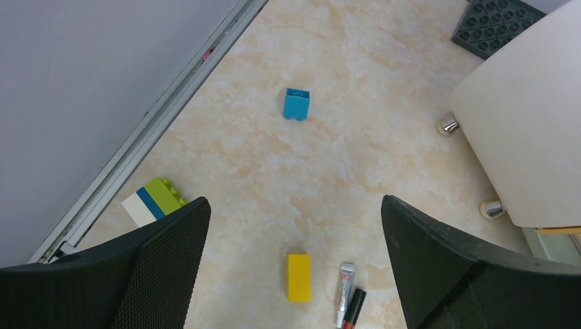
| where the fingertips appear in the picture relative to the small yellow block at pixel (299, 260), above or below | above |
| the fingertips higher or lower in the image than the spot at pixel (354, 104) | lower |
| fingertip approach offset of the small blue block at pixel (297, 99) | 224 mm |
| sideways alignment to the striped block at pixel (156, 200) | left 154 mm |
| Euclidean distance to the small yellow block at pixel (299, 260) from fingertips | 204 mm |
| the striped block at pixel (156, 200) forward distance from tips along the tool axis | 99 mm |
